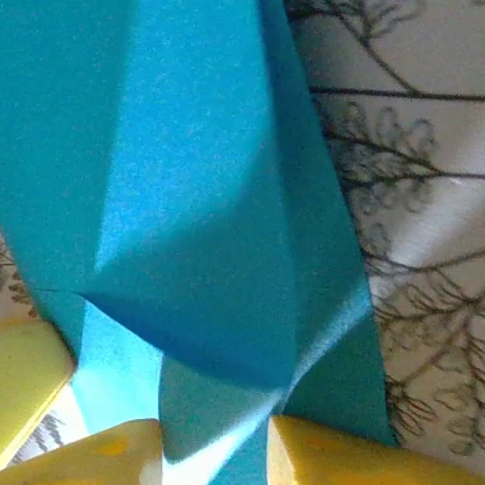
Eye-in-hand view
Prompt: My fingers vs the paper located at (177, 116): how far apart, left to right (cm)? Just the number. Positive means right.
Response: -0.5

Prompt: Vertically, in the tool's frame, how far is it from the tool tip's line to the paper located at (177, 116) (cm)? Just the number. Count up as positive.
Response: +5.5

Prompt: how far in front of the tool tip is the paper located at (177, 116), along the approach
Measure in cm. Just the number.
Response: 0.6

